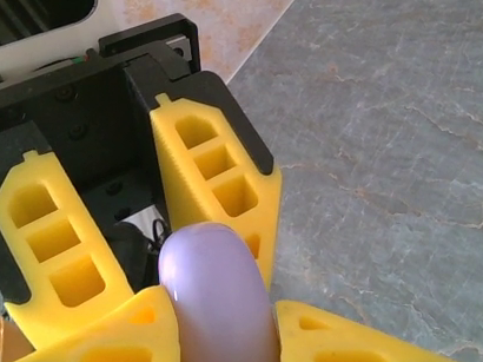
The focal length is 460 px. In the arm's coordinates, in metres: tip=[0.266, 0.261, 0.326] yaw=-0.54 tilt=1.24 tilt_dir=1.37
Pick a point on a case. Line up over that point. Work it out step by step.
Case: pixel (220, 329)
Where the gripper would land: (237, 320)
Gap right in the picture ≈ 0.008 m, after correcting for the viewing angle (in raw pixels, the point is left of the landing spot)
Gap up in the picture ≈ -0.006 m
Picture right, in the arm's axes = (cos(yaw), sin(yaw)) = (cos(-0.54), sin(-0.54)) = (0.858, -0.514)
Picture up, in the arm's axes = (-sin(yaw), cos(yaw)) = (0.514, 0.858)
Move = gap right × picture right + gap up × picture up = 0.008 × (0.858, -0.514) + (-0.006) × (0.514, 0.858) = (0.004, -0.009) m
Target = tip + move = (0.266, 0.261) + (0.004, -0.009) = (0.270, 0.252) m
Length of the move = √(0.004² + (-0.009)²) = 0.010 m
Lined up before the move (within 0.02 m)? 0.010 < 0.02, so yes
